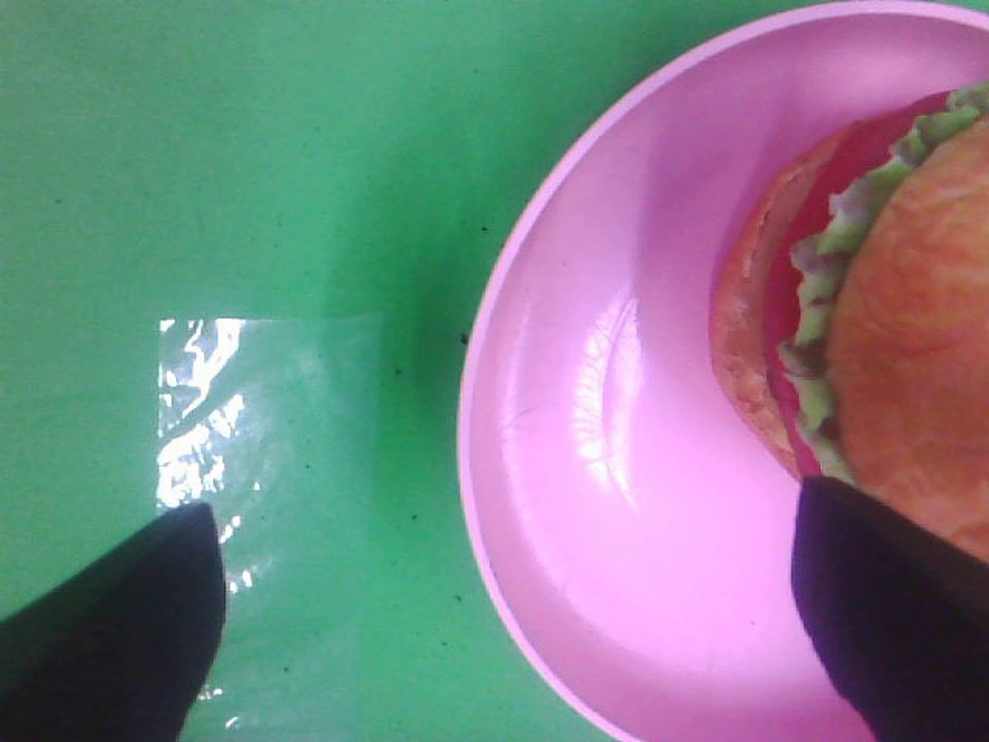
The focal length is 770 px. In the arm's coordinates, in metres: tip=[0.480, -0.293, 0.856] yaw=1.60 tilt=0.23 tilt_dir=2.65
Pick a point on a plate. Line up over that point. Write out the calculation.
Plate: pixel (604, 509)
Where the gripper would land: (446, 395)
Gap right in the picture: about 0.045 m
Gap up in the picture: about -0.034 m
Picture right, in the arm's axes = (cos(yaw), sin(yaw)) = (cos(1.60), sin(1.60)) = (-0.029, 1.000)
Picture up, in the arm's axes = (-sin(yaw), cos(yaw)) = (-1.000, -0.029)
Move = gap right * picture right + gap up * picture up = 0.045 * (-0.029, 1.000) + (-0.034) * (-1.000, -0.029) = (0.033, 0.046) m
Goal = tip + move = (0.480, -0.293) + (0.033, 0.046) = (0.513, -0.247) m
Distance to move = sqrt(0.033^2 + 0.046^2) = 0.057 m
Lined up to begin with (within 0.02 m)? 0.057 >= 0.02, so no
